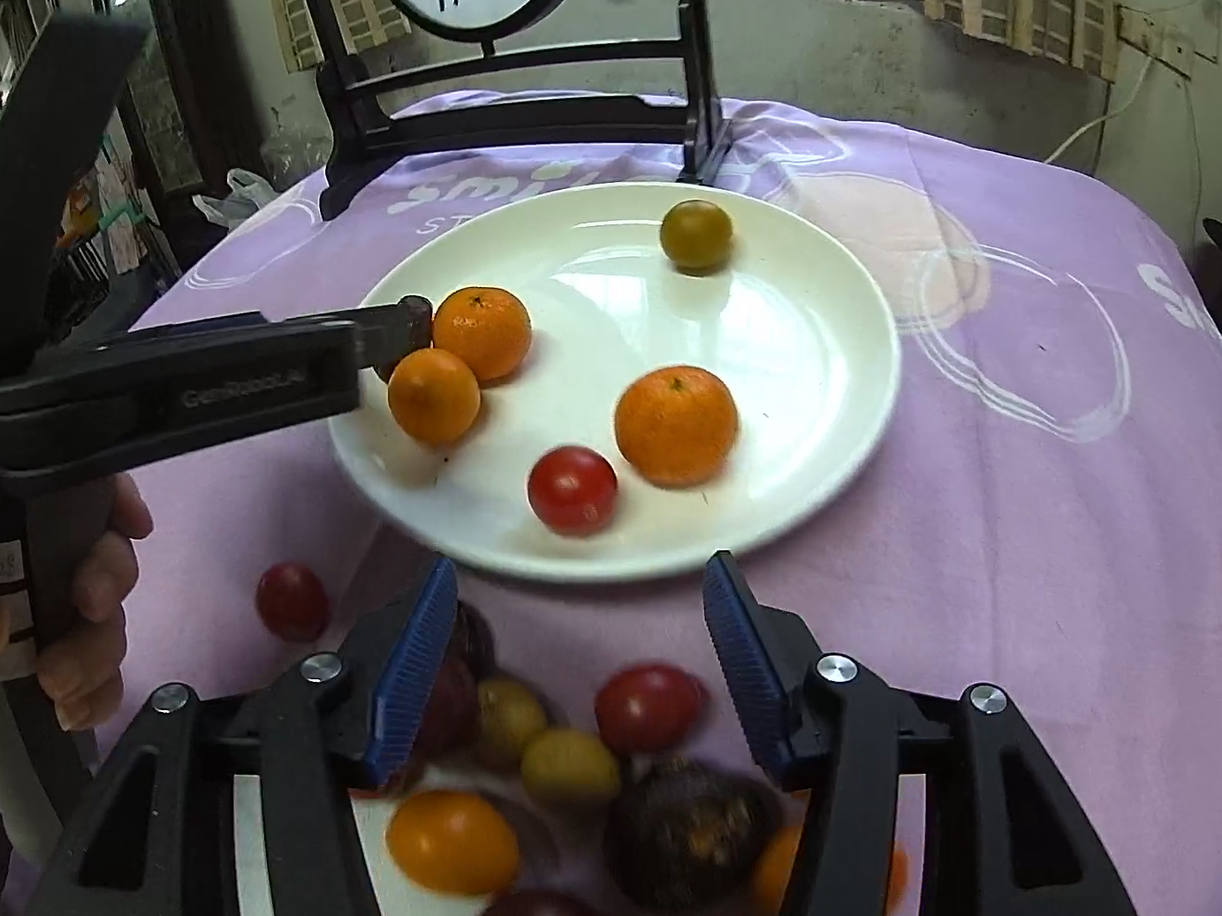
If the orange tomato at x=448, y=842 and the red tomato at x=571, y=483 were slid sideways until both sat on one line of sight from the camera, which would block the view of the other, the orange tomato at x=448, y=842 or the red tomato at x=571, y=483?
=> The orange tomato
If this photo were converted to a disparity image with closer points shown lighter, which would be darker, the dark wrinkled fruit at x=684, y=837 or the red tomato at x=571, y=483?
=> The red tomato
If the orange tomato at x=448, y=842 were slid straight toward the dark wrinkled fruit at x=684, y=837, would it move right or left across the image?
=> Right
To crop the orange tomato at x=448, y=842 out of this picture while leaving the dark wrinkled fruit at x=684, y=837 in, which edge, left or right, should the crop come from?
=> Left
